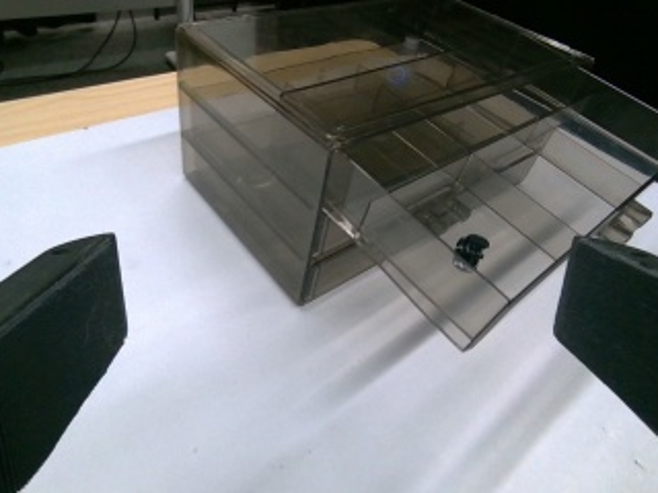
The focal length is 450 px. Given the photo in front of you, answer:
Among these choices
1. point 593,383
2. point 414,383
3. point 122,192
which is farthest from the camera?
point 122,192

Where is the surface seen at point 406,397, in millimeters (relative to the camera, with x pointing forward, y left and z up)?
(219, -37, -74)

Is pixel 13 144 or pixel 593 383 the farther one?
pixel 13 144

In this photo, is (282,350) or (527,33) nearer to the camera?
(282,350)

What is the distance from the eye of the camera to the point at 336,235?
0.215 m

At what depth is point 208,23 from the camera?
240mm

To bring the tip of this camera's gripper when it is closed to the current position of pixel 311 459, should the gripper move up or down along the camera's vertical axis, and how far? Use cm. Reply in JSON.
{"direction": "down", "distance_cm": 8.4}

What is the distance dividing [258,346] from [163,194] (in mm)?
131

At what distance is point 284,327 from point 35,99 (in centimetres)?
32.0

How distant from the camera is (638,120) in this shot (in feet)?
0.936

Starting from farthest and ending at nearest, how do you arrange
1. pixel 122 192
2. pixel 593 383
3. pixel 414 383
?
pixel 122 192
pixel 593 383
pixel 414 383

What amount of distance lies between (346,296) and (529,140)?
15.1cm

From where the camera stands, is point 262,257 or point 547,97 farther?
point 547,97

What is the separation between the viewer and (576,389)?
242 mm

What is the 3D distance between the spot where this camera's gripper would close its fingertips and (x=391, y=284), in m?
0.160

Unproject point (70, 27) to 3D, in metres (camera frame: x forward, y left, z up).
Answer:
(1.889, 1.128, 0.957)

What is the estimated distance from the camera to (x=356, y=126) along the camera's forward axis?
0.186 m

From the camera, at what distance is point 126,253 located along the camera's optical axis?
25.2 centimetres

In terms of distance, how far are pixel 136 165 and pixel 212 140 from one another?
0.090m

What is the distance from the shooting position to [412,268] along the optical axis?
0.172m

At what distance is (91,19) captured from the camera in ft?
6.257

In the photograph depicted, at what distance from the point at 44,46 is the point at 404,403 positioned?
2.133 m

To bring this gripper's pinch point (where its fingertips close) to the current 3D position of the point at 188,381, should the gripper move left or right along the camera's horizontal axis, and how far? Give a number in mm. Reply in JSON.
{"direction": "left", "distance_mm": 71}

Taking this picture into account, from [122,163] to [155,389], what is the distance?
0.175 meters

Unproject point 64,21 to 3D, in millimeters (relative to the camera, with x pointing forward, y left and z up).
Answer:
(1832, 1121, 954)

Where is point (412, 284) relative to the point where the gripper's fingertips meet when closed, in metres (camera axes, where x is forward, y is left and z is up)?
(0.061, -0.027, -0.007)

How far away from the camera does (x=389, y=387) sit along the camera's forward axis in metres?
0.221
